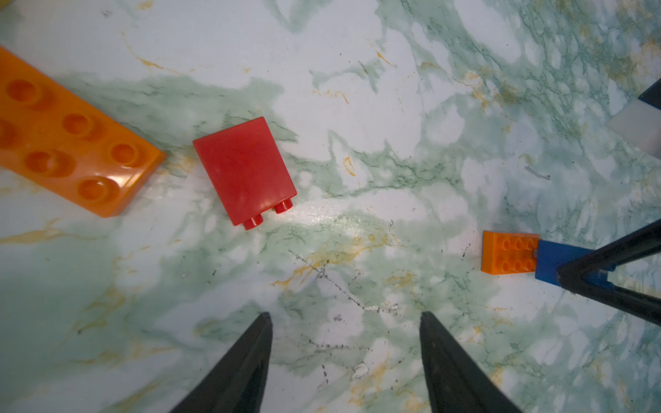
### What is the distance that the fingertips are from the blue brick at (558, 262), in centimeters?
19.6 centimeters

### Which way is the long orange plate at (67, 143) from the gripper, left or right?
left

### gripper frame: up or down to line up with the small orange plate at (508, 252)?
down

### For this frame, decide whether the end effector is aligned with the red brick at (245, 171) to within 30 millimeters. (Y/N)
N

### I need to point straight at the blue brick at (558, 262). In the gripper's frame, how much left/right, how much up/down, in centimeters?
17.4 centimeters right, 4.2 centimeters down

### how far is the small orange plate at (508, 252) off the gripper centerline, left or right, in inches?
5.4 inches right

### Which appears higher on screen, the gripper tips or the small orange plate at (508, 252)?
the small orange plate at (508, 252)

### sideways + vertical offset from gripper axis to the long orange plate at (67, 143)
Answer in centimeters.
10.1 centimeters left, 6.5 centimeters up

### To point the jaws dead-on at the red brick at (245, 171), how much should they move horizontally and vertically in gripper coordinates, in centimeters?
4.4 centimeters left, 4.9 centimeters up

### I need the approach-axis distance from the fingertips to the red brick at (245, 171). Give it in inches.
1.4 inches

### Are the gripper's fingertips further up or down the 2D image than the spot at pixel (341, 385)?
up

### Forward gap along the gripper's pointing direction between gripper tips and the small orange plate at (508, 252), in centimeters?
8.6 centimeters

